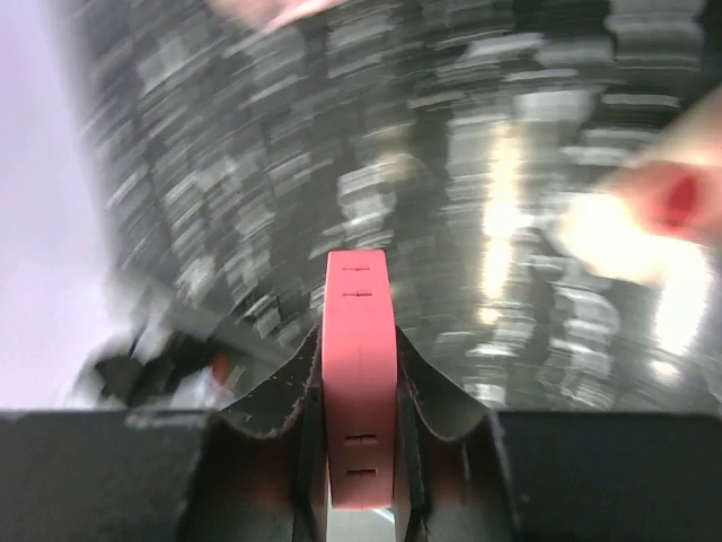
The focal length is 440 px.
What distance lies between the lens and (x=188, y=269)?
1.914ft

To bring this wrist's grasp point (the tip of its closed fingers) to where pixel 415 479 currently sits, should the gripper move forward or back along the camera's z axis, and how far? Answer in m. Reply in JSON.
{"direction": "back", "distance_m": 0.098}

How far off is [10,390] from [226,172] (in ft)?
1.917

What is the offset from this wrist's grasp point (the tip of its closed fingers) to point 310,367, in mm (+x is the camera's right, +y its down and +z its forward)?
(-11, 2, -47)

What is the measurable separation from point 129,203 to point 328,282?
613 mm

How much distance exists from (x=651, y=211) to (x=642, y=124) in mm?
51

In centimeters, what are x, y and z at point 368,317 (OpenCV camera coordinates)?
(0.1, 1.0, 10.8)

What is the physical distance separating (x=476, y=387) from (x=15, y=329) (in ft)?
2.423

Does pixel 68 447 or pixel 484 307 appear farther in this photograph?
pixel 484 307

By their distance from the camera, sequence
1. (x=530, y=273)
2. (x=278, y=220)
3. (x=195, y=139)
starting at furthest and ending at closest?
(x=195, y=139) > (x=278, y=220) > (x=530, y=273)

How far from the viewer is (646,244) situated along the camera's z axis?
0.226 meters

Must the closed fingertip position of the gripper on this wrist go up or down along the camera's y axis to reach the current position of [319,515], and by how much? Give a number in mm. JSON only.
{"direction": "down", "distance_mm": 25}

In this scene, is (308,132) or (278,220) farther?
(278,220)

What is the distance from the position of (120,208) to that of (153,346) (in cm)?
21.4

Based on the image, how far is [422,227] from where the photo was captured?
1.115 ft

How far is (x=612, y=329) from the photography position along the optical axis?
0.277 metres

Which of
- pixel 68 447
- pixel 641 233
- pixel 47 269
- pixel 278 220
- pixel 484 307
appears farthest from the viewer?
pixel 47 269

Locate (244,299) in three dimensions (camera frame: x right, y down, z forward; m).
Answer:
(-0.144, 0.028, 0.524)

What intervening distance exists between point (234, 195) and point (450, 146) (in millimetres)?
260

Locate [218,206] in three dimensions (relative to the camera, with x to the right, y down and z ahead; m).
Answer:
(-0.165, -0.078, 0.495)

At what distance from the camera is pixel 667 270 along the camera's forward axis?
0.248 m

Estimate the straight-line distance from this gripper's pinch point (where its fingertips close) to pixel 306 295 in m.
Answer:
0.307

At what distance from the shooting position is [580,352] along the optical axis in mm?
295

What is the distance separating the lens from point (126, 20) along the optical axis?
49.0 centimetres

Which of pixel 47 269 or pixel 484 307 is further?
pixel 47 269

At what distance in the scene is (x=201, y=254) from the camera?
0.550 meters

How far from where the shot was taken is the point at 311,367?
0.103 meters
